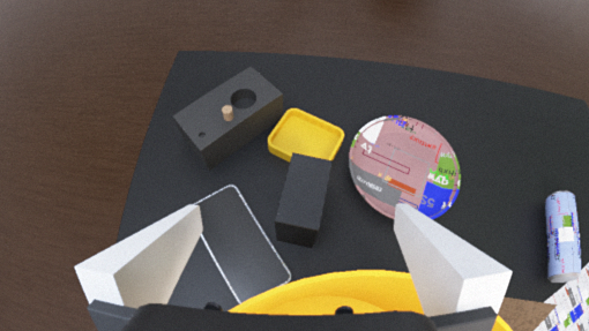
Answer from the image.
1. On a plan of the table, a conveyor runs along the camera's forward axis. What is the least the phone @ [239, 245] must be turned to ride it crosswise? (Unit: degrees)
57°
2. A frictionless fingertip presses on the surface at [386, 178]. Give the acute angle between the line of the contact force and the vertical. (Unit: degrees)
0°
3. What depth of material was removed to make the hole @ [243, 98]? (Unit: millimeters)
20 millimetres
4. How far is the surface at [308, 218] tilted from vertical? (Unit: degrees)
90°
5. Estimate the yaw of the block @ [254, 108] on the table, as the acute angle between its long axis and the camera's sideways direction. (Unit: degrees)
43°
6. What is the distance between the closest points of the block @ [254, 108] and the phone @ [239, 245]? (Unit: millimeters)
35 millimetres
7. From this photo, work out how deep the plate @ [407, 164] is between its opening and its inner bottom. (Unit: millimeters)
13 millimetres
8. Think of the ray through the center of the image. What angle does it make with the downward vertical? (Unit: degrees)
27°
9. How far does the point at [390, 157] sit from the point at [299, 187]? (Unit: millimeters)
170 millimetres
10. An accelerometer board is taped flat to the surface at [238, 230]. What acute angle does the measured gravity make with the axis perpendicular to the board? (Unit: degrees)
0°
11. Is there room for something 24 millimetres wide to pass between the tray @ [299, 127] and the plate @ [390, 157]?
No
